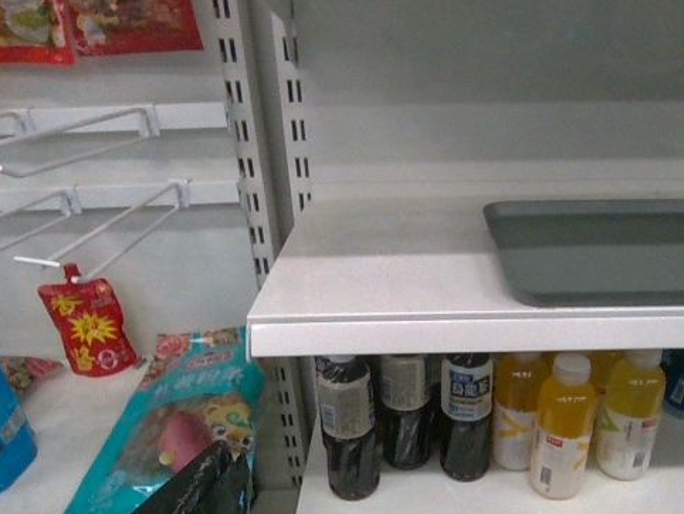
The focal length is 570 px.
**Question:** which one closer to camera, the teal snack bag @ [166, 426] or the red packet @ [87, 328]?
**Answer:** Closer: the teal snack bag

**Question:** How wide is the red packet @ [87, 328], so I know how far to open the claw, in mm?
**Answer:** I'd say 94 millimeters.

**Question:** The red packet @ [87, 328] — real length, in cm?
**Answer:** 17.1 centimeters.

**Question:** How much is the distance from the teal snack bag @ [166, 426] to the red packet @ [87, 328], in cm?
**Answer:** I'd say 25.4 centimeters.

